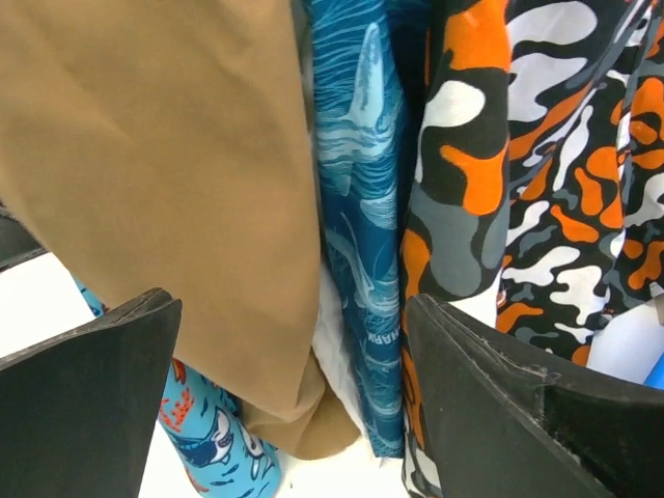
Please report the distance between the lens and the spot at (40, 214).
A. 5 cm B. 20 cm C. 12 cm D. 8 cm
C
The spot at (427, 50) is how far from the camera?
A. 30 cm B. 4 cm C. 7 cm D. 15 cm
D
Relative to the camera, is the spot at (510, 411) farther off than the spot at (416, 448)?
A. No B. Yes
A
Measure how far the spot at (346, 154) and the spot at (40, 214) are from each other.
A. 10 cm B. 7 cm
A
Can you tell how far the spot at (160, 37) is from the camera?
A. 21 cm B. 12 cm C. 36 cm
B
